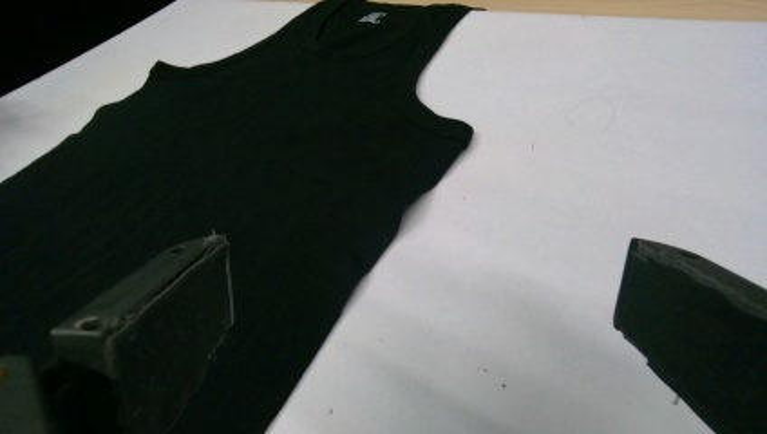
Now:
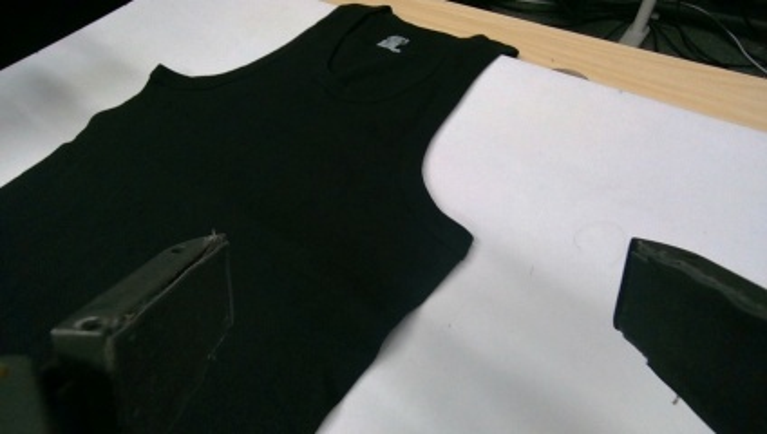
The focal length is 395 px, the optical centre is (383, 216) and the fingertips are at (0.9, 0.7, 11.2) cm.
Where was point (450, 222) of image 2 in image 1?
[449, 121]
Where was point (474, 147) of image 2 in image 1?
[461, 72]
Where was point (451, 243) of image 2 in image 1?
[452, 135]
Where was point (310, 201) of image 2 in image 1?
[314, 132]
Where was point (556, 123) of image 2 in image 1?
[531, 45]
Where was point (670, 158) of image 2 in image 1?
[639, 50]
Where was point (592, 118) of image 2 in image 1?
[562, 37]
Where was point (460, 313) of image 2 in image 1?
[472, 188]
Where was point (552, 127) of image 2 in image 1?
[528, 48]
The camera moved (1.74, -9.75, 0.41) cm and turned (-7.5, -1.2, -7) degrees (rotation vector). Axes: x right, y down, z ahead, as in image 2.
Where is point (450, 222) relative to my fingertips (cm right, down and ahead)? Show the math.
Same point in image 1: (449, 121)
Lens distortion: small
With the camera's turn undone = (449, 121) rotated by (7.5, 1.2, 7) degrees = (475, 74)
Parallax in y = 74 − 222 = -148 px
Pixels from centre = 74 − 216 = -142 px
Depth = (focal length × move down − pixels from centre × move ahead) / parallax = (395 × (-9.75) − (-142) × 0.41) / (-148) = (-3851.25 − (-58.22)) / (-148) = -3793.03 / (-148) = 25.6 cm
Right of the camera = (x − centre x) × depth / focal length = (450 − 383) × 25.6 / 395 = 4.3 cm
Down from the camera = (y − centre y) × depth / focal length = (222 − 216) × 25.6 / 395 = 0.4 cm
Offset = (right, down, depth) − fingertips = (4.3, 0.4, 25.6) − (0.9, 0.7, 11.2) = (3.4, -0.3, 14.4) cm
If I closed now, would that point be between the fingertips? no
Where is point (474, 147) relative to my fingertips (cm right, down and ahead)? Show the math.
Same point in image 1: (461, 72)
Lens distortion: small
With the camera's turn undone = (461, 72) rotated by (7.5, 1.2, 7) degrees = (496, 21)
Parallax in y = 21 − 147 = -126 px
Pixels from centre = 21 − 216 = -195 px
Depth = (focal length × move down − pixels from centre × move ahead) / parallax = (395 × (-9.75) − (-195) × 0.41) / (-126) = (-3851.25 − (-79.95)) / (-126) = -3771.3 / (-126) = 29.9 cm
Right of the camera = (x − centre x) × depth / focal length = (474 − 383) × 29.9 / 395 = 6.9 cm
Down from the camera = (y − centre y) × depth / focal length = (147 − 216) × 29.9 / 395 = -5.2 cm
Offset = (right, down, depth) − fingertips = (6.9, -5.2, 29.9) − (0.9, 0.7, 11.2) = (6.0, -5.9, 18.7) cm
If I closed now, would that point be between the fingertips? no
